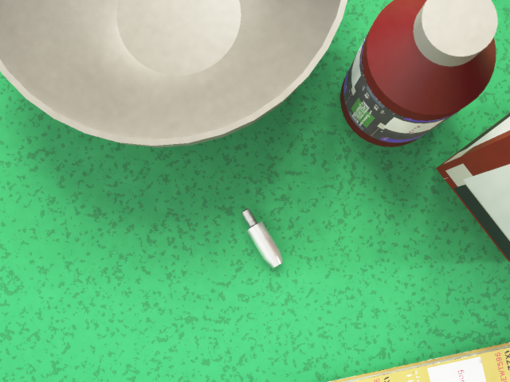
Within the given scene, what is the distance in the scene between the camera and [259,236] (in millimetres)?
346

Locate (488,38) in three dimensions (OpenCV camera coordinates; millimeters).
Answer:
(92, -60, 238)

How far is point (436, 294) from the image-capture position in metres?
0.35

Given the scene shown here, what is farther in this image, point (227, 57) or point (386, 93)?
point (227, 57)

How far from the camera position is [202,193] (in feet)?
1.18

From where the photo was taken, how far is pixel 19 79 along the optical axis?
28.9cm

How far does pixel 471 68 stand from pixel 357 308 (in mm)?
158

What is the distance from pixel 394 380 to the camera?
0.34 m

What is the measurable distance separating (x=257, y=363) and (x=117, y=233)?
112 mm

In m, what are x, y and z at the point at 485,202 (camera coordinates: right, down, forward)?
(0.125, 0.006, 0.326)

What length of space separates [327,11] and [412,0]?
2.13 inches

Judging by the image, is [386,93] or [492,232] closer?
[386,93]

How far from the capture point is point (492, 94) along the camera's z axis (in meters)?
0.36

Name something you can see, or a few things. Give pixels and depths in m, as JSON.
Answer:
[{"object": "plug", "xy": [262, 239], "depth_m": 0.346}]

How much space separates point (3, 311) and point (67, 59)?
0.15 m

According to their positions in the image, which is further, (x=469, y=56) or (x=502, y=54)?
(x=502, y=54)

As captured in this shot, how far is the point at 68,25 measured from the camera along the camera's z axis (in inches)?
13.79

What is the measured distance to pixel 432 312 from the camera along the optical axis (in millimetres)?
353
